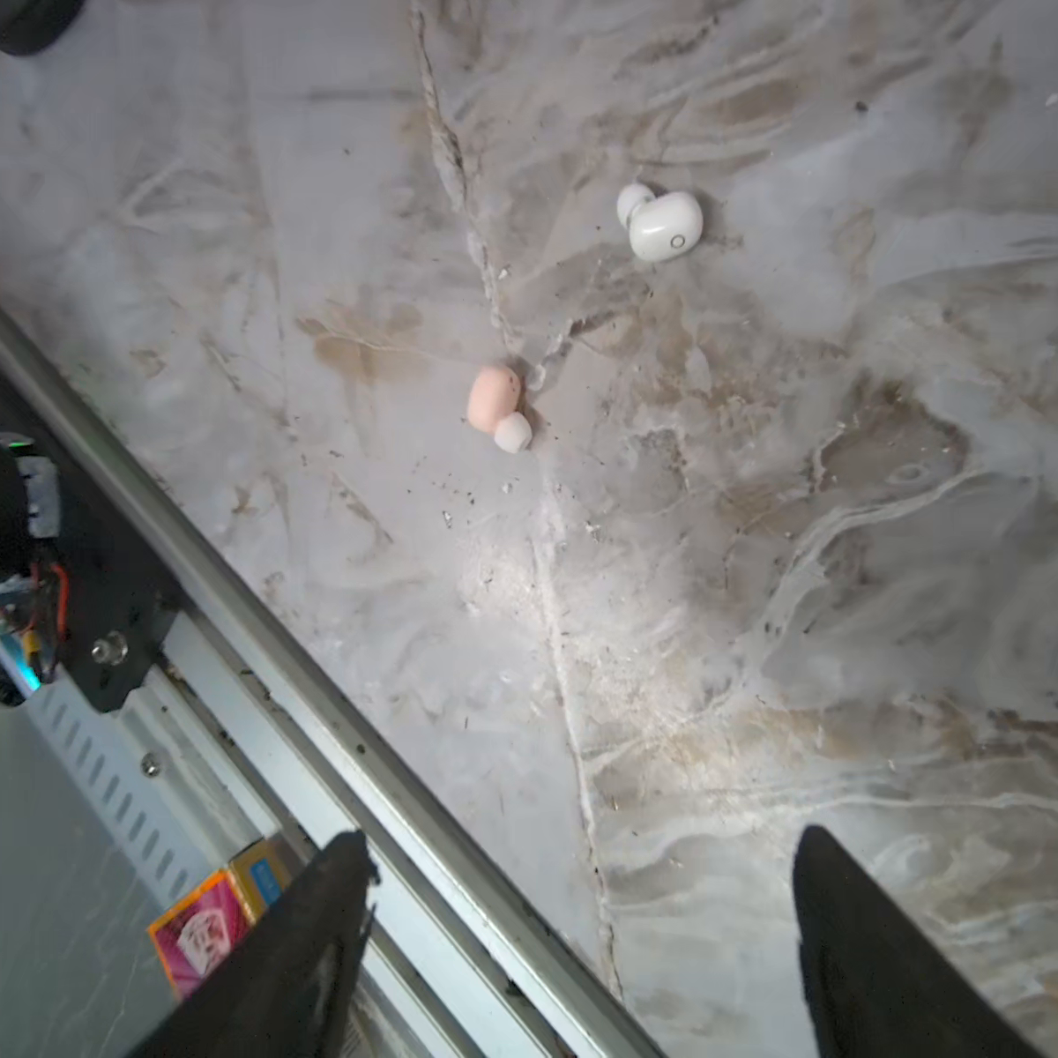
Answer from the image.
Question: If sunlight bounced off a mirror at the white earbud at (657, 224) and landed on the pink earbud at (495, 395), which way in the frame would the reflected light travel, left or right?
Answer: left

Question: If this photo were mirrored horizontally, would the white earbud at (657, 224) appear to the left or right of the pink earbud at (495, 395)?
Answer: left

